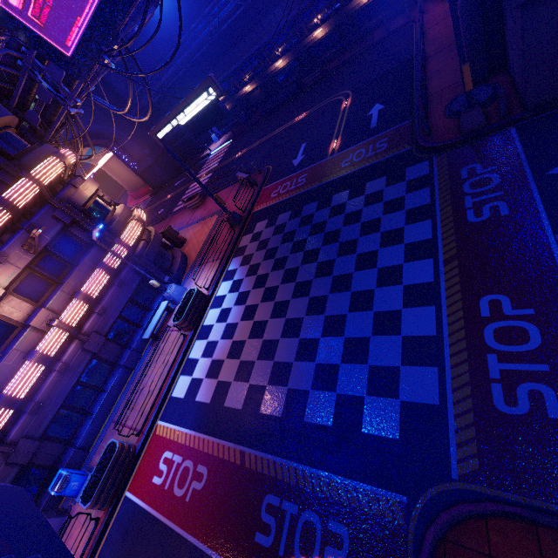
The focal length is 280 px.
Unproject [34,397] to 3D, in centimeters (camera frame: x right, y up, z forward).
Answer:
(-1106, -534, 1262)

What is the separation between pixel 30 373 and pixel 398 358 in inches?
578

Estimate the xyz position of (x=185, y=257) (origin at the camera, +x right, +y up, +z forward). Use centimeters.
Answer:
(-695, 159, 2070)

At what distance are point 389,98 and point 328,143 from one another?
441cm

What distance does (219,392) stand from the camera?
11.2 metres

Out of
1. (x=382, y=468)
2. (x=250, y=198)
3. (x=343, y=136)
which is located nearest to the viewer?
(x=382, y=468)

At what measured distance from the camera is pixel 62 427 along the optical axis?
13688 mm

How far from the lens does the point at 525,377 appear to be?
6.09 meters

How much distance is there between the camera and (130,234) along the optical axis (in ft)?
53.3

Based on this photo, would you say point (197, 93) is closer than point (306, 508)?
No

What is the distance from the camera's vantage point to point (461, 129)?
1138cm

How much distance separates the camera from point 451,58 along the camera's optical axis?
1548 centimetres

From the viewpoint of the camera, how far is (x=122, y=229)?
16.7 m

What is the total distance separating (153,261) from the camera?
1775cm

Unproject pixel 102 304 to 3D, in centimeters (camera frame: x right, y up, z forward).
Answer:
(-963, -140, 1521)

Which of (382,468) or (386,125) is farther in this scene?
(386,125)

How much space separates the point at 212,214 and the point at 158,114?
2801 cm

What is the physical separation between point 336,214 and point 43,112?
65.2 ft

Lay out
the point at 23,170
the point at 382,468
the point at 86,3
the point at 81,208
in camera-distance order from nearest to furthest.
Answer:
the point at 382,468
the point at 86,3
the point at 23,170
the point at 81,208

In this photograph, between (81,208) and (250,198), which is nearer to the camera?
(81,208)

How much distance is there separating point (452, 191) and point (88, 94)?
20064 millimetres

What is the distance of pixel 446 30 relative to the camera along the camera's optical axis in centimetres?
1792

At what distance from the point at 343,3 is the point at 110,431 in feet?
127
